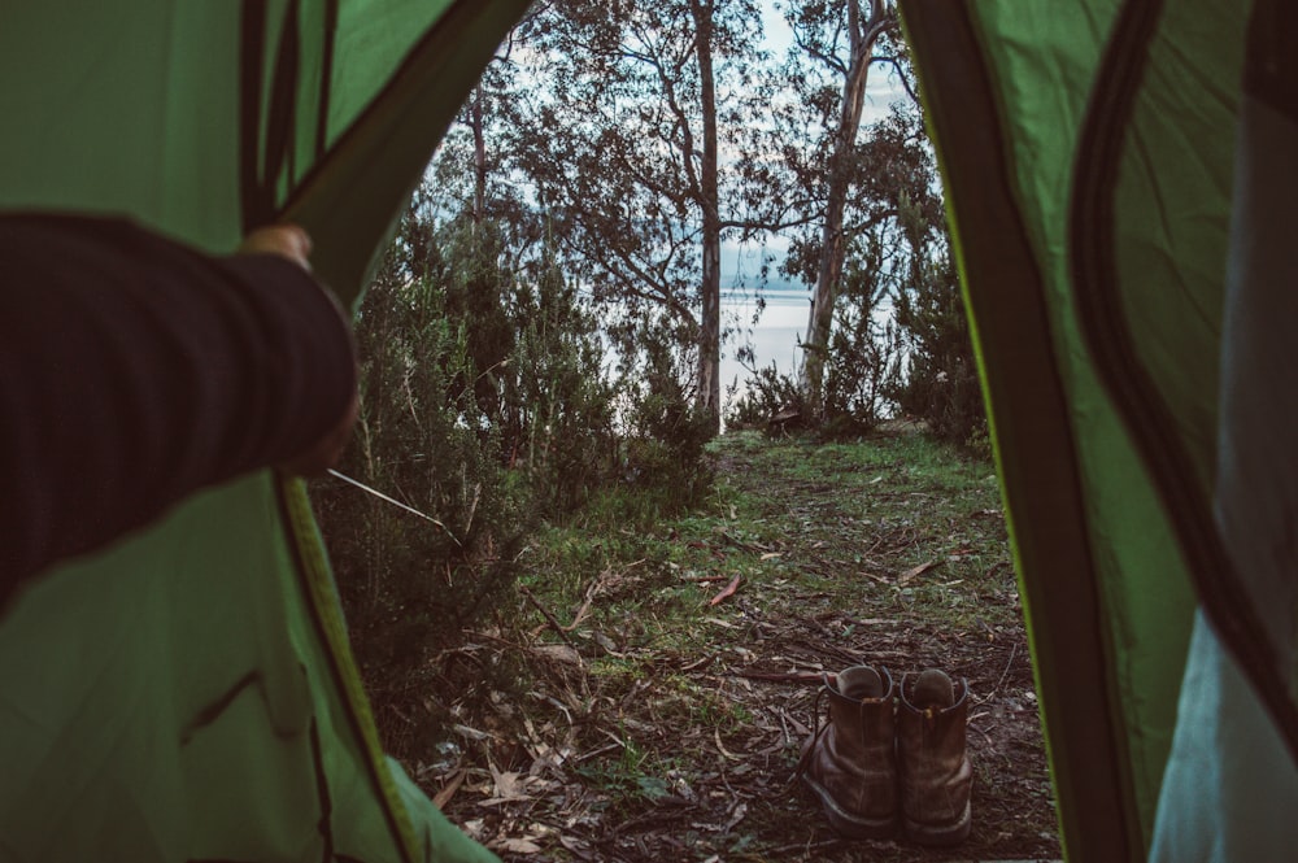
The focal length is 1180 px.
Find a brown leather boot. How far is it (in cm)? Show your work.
Pixel: (933, 758)
Opposite edges: (930, 668), (937, 844)
Size in the image = sqrt((937 - 930)^2 + (844 - 668)^2) = 176 px
Real size ≈ 22.0 cm
Depth = focal length * real size / size in the image = 1180 * 22.0 / 176 = 147.5 cm
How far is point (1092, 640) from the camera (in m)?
1.038
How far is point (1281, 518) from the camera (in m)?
0.936
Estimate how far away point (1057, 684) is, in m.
1.046
